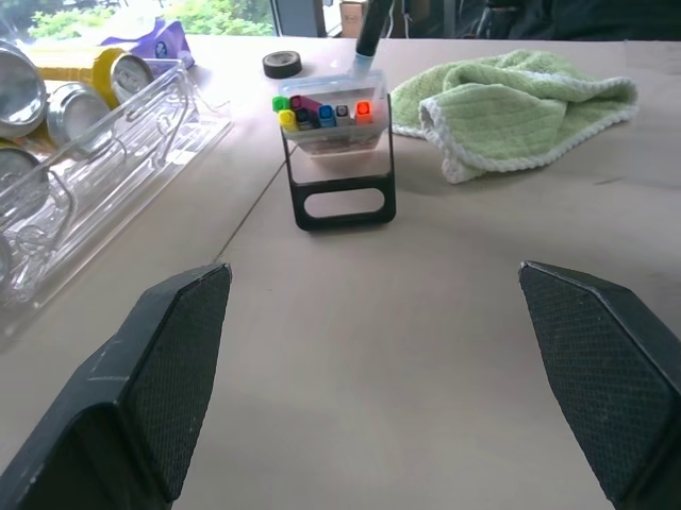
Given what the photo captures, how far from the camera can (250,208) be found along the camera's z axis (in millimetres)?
360

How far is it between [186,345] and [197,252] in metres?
0.269

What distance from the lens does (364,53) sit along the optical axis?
31.4cm

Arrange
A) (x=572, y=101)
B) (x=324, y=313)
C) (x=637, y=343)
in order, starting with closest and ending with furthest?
(x=637, y=343) → (x=324, y=313) → (x=572, y=101)

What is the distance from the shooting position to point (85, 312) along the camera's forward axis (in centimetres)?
29.4

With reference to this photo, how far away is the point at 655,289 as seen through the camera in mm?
244

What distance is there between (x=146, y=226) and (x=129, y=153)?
6.2cm

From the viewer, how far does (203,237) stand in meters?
0.339

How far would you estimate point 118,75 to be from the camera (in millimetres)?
367

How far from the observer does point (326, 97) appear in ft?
0.893

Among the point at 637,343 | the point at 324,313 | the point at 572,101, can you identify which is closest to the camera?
the point at 637,343

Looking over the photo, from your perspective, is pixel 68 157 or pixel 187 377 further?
pixel 68 157

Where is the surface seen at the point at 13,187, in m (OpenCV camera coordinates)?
(-0.200, -0.042, 0.252)

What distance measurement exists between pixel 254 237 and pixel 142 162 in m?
0.129

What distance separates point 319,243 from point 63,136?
196 mm

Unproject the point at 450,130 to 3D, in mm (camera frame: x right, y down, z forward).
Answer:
(87, -100, 328)

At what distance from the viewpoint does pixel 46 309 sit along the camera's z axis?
30.1cm

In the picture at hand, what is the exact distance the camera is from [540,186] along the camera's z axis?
13.14 inches

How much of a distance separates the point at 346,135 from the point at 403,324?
13.4cm

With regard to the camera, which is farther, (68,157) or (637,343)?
(68,157)

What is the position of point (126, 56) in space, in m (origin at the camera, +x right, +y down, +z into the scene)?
(-0.192, -0.180, 0.370)

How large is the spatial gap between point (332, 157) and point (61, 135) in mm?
194

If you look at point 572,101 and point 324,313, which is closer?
point 324,313
